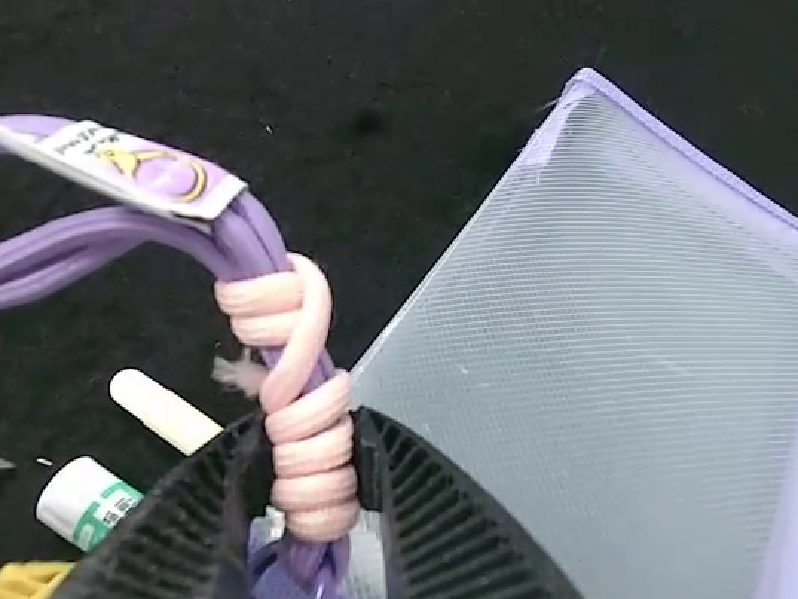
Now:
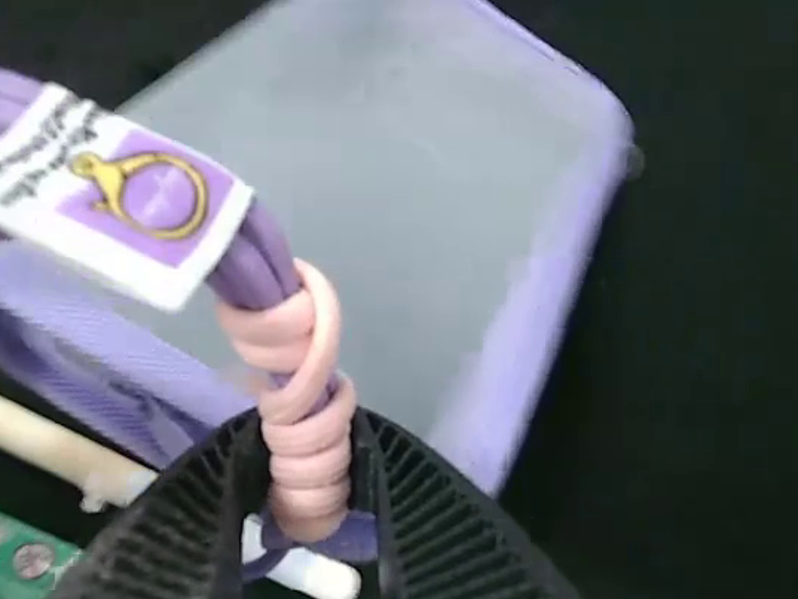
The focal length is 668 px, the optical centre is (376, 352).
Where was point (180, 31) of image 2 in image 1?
[410, 98]
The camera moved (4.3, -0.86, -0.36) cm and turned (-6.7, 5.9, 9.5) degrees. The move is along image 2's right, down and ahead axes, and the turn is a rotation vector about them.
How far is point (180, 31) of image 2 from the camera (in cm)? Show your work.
Match in image 1: (410, 98)
Lens distortion: small
With the camera's turn undone = (410, 98) rotated by (6.7, -5.9, -9.5) degrees = (290, 7)
Disparity in x = 290 - 180 = 110 px
Pixels from centre = 290 - 376 = -86 px
Depth = (focal length * move right - pixels from centre * move ahead) / disparity = (668 * 4.3 - (-86) * (-0.36)) / 110 = (2872.4 - 30.96) / 110 = 2841.44 / 110 = 25.8 cm
